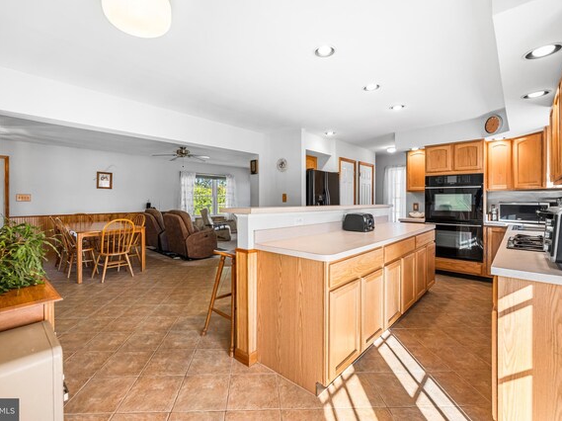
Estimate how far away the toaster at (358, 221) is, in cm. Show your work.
Edge pixels: (341, 222), (374, 222)
Real size ~ 33.5 cm
Apparent size = 374 - 341 = 33 px
Focal length ~ 280 px
Distance = focal length * real size / apparent size = 280 * 33.5 / 33 = 284.2 cm
